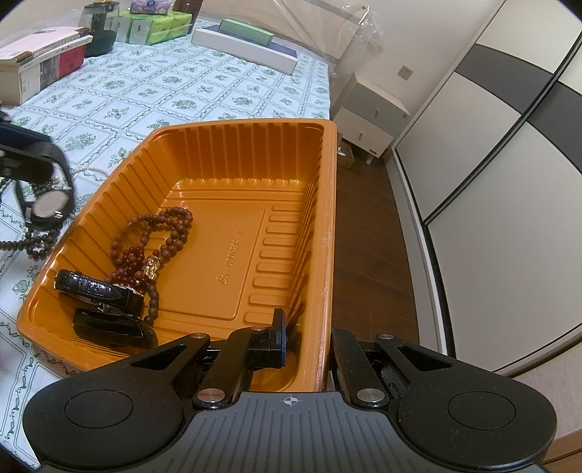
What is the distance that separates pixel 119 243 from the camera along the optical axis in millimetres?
212

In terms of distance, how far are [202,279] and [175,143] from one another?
17.6cm

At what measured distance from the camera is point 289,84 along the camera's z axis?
0.68 m

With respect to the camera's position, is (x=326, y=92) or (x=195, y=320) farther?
(x=326, y=92)

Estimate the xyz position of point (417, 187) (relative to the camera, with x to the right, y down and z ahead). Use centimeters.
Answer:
(75.5, -37.6, 146.4)

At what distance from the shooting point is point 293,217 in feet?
0.81

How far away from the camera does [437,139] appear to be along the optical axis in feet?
4.51

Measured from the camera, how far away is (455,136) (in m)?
1.22

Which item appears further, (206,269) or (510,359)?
(510,359)

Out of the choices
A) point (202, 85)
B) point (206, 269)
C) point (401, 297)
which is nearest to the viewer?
point (206, 269)

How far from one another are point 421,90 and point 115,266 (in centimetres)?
210.1

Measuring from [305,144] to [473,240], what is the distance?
1.04m

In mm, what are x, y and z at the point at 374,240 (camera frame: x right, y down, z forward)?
(415, -51, 1309)

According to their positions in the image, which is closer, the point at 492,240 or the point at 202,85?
the point at 202,85

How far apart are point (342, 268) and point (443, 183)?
2.430 ft

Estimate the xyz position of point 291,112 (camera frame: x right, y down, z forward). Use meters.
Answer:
(0.003, -0.311, 0.561)

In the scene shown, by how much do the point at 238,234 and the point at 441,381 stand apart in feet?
0.68

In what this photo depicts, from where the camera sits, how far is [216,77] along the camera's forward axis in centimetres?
54.3

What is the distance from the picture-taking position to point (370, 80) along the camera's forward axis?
1.58 m

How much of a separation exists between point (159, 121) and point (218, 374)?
16.77 inches

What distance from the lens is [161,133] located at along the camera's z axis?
10.66 inches

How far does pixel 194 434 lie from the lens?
1.56 inches

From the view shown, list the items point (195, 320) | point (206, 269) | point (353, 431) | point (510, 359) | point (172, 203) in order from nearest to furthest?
point (353, 431), point (195, 320), point (206, 269), point (172, 203), point (510, 359)
